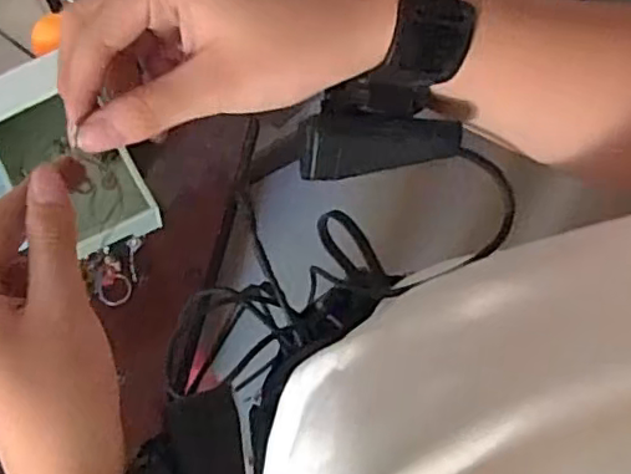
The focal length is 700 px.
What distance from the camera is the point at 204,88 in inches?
10.87

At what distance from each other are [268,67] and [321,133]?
0.044 m

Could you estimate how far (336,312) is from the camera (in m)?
0.530

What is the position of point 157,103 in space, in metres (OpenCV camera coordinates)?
(-0.063, -0.053, 0.273)

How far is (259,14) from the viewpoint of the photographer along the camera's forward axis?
0.272m

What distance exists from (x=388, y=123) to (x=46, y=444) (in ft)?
0.638

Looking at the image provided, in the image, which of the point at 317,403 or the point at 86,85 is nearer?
the point at 86,85

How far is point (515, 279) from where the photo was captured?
329mm

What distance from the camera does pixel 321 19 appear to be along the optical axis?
11.02 inches

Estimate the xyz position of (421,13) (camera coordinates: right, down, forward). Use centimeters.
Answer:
(4.1, -8.9, 28.8)

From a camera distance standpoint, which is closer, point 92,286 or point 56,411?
point 56,411

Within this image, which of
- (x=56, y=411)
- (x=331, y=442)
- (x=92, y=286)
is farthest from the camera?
(x=92, y=286)

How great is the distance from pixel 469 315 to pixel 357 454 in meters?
0.086

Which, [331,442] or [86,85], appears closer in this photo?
[86,85]

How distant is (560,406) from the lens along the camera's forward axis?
0.250 metres

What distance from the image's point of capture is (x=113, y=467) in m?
0.245

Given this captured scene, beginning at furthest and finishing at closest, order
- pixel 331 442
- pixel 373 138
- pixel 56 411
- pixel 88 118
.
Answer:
1. pixel 331 442
2. pixel 373 138
3. pixel 88 118
4. pixel 56 411

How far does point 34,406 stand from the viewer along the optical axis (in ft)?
0.784

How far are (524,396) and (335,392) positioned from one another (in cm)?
15.0

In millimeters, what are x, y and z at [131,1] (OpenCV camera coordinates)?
(-70, -89, 258)

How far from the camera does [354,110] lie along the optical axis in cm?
31.2

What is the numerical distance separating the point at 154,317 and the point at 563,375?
1.863 feet

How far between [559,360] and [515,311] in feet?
0.156
